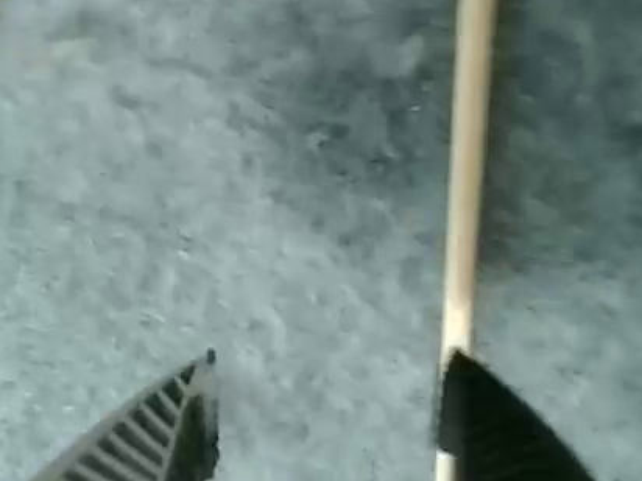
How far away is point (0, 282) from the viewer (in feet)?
0.759

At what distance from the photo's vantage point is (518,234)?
147 millimetres

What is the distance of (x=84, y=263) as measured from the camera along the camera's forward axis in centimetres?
21.0

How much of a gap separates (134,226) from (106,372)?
5.2cm

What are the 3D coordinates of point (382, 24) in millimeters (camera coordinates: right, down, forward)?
(13, -45, 149)

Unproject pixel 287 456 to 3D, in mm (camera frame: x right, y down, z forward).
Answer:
(-9, 59, 189)

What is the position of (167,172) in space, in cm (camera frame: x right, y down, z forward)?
(-4.1, -1.8, 18.6)

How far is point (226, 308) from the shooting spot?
18.7cm

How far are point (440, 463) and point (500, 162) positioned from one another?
7.2cm

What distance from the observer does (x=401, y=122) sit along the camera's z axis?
0.152 meters

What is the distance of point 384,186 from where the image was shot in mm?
157

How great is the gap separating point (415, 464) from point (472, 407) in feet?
0.221

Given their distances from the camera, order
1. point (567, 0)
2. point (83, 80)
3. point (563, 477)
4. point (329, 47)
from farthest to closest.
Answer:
point (83, 80) > point (329, 47) > point (567, 0) > point (563, 477)

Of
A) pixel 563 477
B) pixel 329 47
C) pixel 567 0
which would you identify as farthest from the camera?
pixel 329 47

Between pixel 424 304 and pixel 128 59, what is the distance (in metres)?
0.099

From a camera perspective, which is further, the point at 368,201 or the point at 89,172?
the point at 89,172

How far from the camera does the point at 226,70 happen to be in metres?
0.170

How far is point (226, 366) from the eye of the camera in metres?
0.192

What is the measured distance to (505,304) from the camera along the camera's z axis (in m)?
0.151

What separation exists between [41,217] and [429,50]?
132mm

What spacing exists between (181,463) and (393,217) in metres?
0.077

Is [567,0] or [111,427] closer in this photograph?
[111,427]

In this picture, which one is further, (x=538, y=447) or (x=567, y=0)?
(x=567, y=0)
